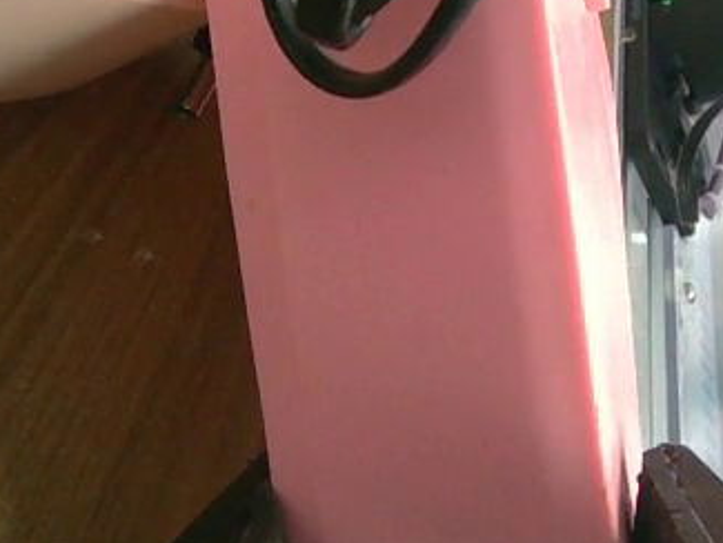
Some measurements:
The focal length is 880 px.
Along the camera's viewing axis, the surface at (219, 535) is 77 mm out.
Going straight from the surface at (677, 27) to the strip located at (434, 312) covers 366 mm.
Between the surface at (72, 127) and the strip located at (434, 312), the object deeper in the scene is the surface at (72, 127).
